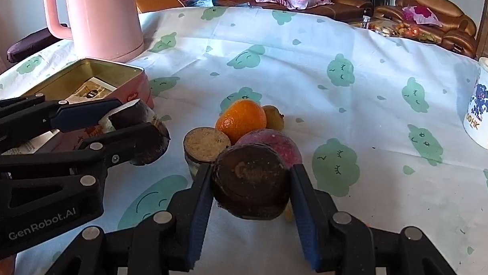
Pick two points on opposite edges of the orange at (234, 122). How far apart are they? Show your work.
Physical size ≈ 4.1 cm
Edge pixels: (219, 130), (262, 108)
Apparent size = sqrt((262 - 219)^2 + (130 - 108)^2) = 48 px
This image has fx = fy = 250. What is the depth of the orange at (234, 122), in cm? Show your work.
Depth = focal length * physical size / apparent size = 250 * 4.1 / 48 = 21.4 cm
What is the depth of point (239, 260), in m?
0.134
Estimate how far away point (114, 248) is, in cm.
6.1
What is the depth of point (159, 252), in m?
0.059
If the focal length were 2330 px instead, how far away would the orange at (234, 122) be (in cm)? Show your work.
Depth = focal length * physical size / apparent size = 2330 * 4.1 / 48 = 199.0 cm
